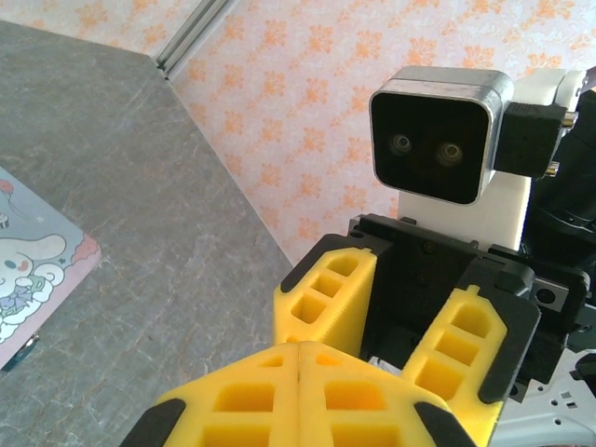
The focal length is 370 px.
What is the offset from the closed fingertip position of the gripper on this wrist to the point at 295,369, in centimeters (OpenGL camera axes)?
(-0.1, 0.5, 1.9)

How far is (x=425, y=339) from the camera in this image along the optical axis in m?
0.110

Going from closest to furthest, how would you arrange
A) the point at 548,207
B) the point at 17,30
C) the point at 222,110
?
the point at 548,207
the point at 17,30
the point at 222,110

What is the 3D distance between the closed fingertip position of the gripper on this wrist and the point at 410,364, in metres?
0.034

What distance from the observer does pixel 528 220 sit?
7.43 inches

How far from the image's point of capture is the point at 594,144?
0.165m

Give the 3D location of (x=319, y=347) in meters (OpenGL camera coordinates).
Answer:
(0.006, -0.029, -0.085)

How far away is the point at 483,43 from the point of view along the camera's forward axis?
1.954 feet

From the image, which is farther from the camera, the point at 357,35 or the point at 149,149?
the point at 357,35

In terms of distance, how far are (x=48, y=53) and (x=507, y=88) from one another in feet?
2.090

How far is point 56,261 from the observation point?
11.94 inches

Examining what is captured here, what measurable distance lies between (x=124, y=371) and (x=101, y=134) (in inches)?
13.30

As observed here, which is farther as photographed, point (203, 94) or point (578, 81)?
point (203, 94)

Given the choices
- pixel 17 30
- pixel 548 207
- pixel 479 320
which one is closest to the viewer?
pixel 479 320

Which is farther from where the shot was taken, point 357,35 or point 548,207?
point 357,35

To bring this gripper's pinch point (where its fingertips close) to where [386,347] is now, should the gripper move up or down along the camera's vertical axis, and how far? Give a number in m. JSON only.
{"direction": "down", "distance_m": 0.023}

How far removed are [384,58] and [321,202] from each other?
297mm

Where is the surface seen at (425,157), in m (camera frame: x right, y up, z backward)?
(0.047, 0.024, -0.130)

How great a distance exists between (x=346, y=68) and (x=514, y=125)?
63.0 cm

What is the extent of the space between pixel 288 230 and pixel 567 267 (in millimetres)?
688

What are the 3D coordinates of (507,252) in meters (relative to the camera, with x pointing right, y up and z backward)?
(0.085, -0.011, -0.144)

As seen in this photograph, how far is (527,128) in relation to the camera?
113 millimetres

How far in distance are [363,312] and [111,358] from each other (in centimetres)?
32.6

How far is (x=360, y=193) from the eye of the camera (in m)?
0.733

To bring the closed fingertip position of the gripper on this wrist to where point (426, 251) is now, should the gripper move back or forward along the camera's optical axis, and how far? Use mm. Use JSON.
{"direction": "forward", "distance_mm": 56}

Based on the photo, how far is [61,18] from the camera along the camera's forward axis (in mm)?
575

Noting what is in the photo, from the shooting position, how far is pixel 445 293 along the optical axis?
0.150 metres
